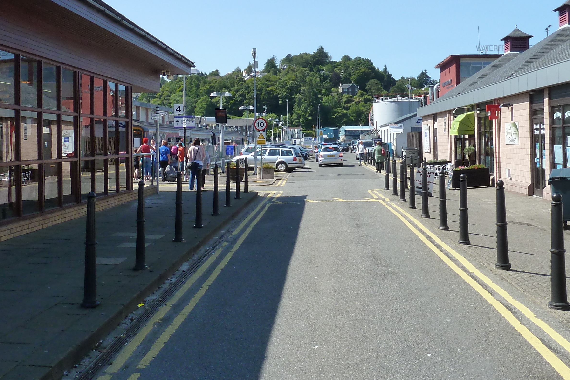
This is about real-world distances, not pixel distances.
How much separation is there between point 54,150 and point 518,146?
14.5m

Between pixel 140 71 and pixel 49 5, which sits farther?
pixel 140 71

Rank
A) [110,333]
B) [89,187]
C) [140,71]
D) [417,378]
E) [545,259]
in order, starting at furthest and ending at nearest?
[140,71], [89,187], [545,259], [110,333], [417,378]

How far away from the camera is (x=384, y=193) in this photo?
72.2 ft

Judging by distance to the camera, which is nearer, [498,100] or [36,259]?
[36,259]

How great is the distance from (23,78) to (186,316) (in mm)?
7262

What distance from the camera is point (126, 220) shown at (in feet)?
46.3

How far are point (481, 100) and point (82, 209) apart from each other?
1611 cm

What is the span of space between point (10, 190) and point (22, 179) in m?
0.47

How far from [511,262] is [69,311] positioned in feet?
19.5

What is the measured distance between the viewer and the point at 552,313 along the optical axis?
6524 mm

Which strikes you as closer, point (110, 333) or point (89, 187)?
point (110, 333)

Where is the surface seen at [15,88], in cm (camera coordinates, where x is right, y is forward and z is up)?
(-483, 1165, 184)

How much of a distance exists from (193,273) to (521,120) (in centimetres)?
1486

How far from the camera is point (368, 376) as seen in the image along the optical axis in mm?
4962

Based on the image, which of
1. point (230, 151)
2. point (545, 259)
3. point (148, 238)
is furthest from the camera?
point (230, 151)

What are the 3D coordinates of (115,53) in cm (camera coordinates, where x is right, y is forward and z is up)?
(-451, 1703, 364)

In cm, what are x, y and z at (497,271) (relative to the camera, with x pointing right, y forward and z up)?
(285, 856, -109)

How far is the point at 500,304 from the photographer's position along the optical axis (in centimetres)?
699

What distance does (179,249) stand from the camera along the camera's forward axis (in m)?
10.2

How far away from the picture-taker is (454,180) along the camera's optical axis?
22.5m

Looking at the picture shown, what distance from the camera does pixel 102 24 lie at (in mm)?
13104

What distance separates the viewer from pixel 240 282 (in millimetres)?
8427
